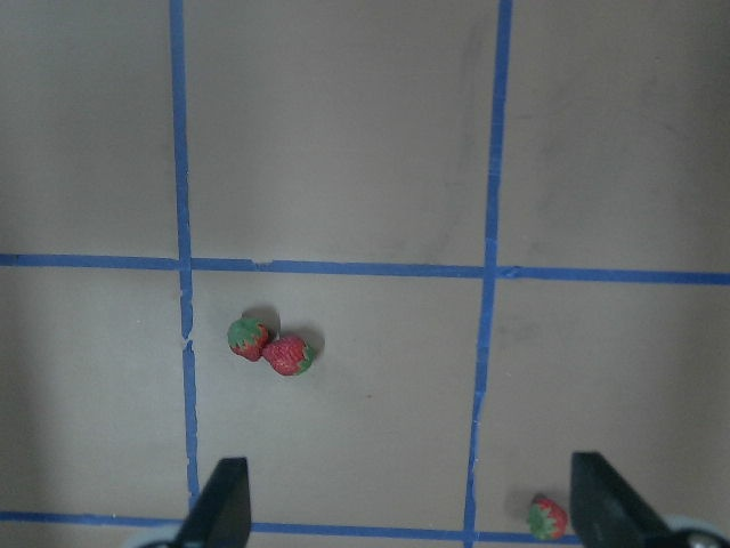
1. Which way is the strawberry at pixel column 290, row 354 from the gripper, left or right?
left
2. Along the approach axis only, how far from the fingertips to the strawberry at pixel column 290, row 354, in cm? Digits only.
24.4
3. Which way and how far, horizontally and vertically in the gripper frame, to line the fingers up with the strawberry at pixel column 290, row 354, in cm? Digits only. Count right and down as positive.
-7.3, 2.8
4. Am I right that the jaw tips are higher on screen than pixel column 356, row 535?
yes
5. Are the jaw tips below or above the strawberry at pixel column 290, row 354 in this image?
below
